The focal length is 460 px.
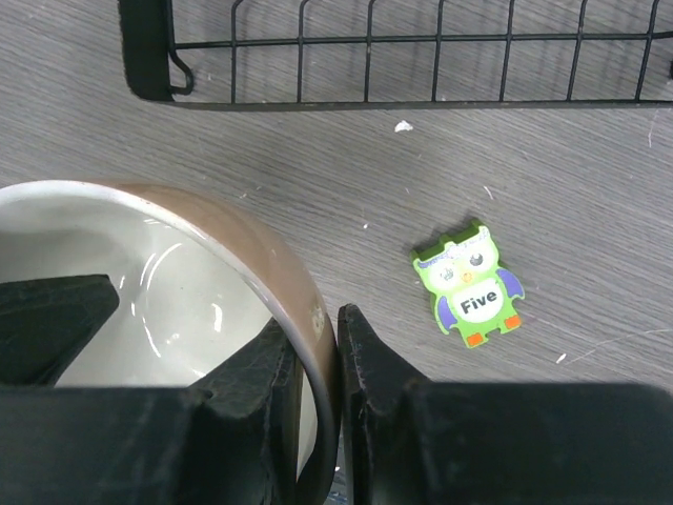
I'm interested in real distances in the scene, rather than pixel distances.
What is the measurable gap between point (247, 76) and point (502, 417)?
26.5 centimetres

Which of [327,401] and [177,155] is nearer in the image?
[327,401]

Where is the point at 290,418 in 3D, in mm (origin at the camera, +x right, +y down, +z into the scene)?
(-9, 33, 89)

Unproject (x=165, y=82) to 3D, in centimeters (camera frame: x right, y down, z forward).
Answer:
(-8.6, -8.5, 22.6)

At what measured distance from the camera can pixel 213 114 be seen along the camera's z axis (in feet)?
0.887

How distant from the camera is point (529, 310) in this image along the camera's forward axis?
0.969 feet

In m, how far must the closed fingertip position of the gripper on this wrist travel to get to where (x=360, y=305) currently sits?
0.152

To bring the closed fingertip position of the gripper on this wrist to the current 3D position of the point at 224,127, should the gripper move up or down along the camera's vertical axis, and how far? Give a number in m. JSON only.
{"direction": "up", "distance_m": 0.095}

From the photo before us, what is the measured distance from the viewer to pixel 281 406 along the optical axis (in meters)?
0.076

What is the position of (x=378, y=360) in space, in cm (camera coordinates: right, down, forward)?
(0.9, 2.2, 9.4)

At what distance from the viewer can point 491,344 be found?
303mm

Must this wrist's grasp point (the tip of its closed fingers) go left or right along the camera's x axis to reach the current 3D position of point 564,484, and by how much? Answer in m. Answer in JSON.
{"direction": "right", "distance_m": 0.020}

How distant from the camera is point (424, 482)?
0.034 metres

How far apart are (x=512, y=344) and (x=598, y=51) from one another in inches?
7.16

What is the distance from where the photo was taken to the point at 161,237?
0.491 feet

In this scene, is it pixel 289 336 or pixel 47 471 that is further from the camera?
pixel 289 336

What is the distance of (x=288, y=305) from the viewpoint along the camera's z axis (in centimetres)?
9.9

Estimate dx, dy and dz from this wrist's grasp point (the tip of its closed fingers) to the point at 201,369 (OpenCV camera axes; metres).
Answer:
(-0.045, 0.024, 0.020)

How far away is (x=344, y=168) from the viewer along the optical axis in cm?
27.6

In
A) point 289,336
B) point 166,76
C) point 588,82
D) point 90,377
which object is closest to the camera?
point 289,336

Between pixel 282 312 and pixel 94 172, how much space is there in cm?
24.0

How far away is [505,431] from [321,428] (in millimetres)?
78

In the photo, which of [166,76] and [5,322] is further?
[166,76]

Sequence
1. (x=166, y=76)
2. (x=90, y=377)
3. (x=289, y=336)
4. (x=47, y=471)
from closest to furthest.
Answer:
1. (x=47, y=471)
2. (x=289, y=336)
3. (x=90, y=377)
4. (x=166, y=76)

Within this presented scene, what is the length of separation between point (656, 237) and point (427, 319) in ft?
0.487

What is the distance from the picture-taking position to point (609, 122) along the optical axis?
0.264 meters
